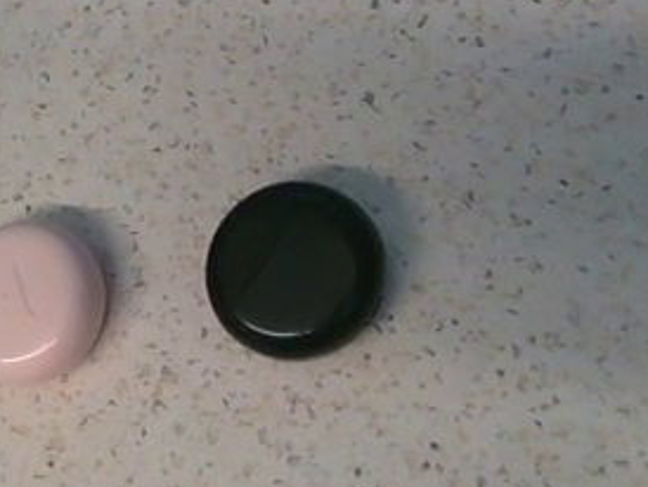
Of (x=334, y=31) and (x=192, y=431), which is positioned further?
(x=334, y=31)

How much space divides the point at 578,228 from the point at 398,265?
0.157 feet

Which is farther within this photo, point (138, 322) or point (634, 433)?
point (138, 322)

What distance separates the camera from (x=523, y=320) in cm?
24.9

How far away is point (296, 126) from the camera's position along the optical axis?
277 millimetres

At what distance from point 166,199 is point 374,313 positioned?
0.240 ft

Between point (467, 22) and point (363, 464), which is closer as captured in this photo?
point (363, 464)

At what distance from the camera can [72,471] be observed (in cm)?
26.6

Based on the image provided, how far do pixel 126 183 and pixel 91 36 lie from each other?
55mm

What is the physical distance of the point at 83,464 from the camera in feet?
0.870

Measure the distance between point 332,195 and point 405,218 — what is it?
25mm

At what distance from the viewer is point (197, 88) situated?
0.943 ft

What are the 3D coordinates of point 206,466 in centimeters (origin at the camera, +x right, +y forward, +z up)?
(-3.3, 25.7, -6.2)

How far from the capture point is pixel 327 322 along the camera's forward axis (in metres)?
0.241

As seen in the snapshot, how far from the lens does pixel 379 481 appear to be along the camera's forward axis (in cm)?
24.7

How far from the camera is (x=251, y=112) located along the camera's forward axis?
0.281 meters

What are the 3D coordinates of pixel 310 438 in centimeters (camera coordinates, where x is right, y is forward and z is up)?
(-0.4, 25.3, -5.3)

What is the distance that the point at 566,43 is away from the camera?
0.265m

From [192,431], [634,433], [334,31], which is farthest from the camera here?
[334,31]

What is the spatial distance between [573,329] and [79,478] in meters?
0.144

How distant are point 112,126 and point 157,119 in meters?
0.015

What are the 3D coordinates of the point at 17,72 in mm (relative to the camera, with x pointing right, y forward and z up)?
(-104, 305, 58)

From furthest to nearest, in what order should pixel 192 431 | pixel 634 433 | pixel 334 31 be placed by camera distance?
pixel 334 31 > pixel 192 431 > pixel 634 433
